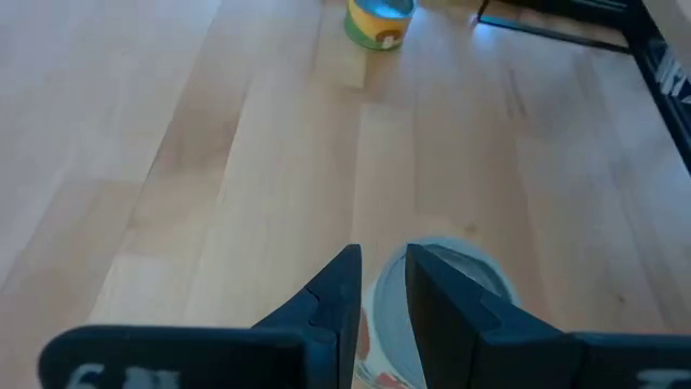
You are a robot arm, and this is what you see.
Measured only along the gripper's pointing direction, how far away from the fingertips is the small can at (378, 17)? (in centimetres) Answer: approx. 25.2 centimetres
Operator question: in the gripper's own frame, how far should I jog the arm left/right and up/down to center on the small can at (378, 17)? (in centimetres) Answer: 1.6 centimetres to the right and 10.1 centimetres up
